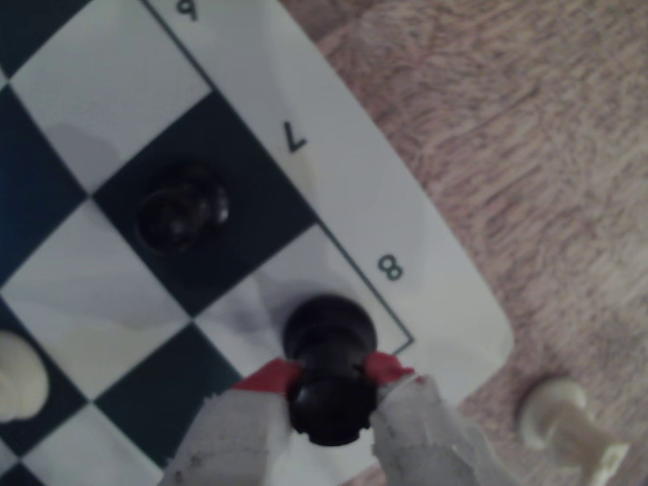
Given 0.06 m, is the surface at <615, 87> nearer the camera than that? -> No
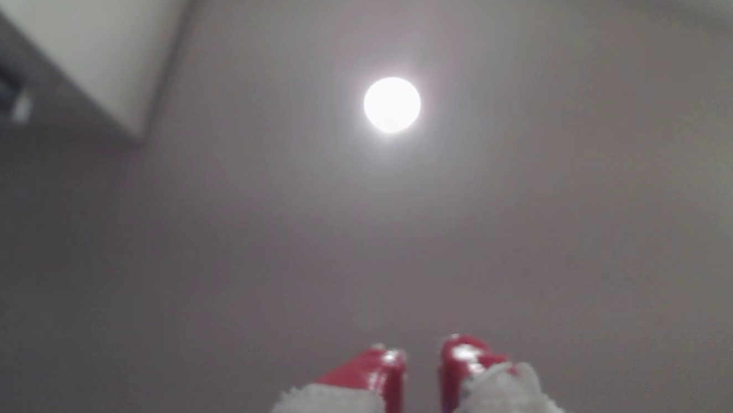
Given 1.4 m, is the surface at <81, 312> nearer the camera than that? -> Yes
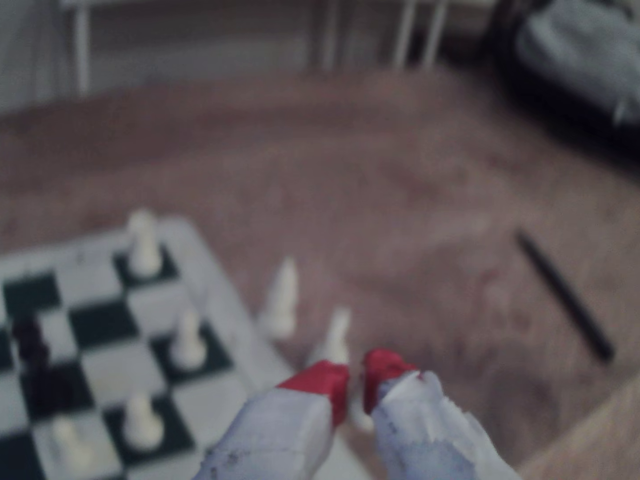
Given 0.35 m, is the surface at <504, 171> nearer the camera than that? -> No
